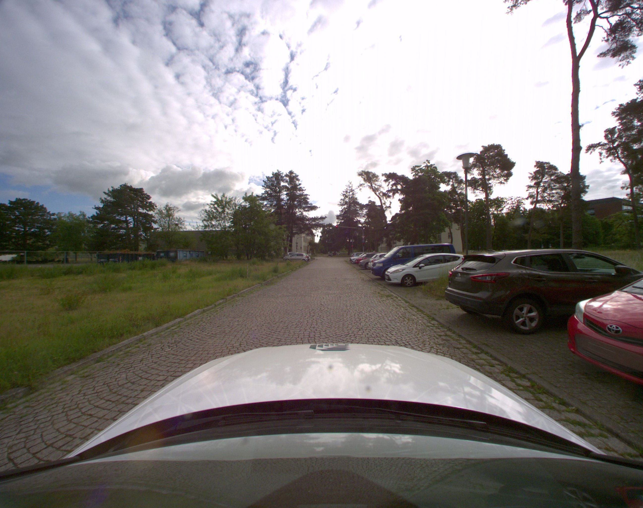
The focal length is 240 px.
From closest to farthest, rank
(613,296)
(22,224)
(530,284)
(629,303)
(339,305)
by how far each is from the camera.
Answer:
(629,303) → (613,296) → (530,284) → (339,305) → (22,224)

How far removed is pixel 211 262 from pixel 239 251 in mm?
6812

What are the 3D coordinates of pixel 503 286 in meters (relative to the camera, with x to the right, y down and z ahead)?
(3.38, 0.64, 4.58)

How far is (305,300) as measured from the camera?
771 cm

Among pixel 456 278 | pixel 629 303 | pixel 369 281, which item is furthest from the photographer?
pixel 369 281

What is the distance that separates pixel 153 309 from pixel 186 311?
3.25ft

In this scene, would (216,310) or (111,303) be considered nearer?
(216,310)

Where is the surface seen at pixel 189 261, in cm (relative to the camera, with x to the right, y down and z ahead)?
(-1590, 107, 2801)

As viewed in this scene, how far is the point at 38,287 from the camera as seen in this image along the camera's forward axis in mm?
11410

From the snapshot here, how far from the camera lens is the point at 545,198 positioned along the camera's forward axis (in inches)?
2116

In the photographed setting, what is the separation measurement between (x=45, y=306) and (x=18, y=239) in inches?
3211

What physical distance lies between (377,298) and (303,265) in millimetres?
22149

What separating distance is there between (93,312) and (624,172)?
2170 inches

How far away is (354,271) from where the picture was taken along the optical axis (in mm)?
19865

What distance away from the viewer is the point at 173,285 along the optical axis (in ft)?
36.8

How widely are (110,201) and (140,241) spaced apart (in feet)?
35.6

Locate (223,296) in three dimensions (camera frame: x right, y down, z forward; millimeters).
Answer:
(-3521, 1493, 8283)

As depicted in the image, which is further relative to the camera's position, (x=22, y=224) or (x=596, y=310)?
(x=22, y=224)

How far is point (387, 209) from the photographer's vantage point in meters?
54.4

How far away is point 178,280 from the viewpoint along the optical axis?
40.1 ft

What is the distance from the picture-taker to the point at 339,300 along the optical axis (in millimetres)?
7611

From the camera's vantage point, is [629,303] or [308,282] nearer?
[629,303]

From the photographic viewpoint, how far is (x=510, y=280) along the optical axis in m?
4.58
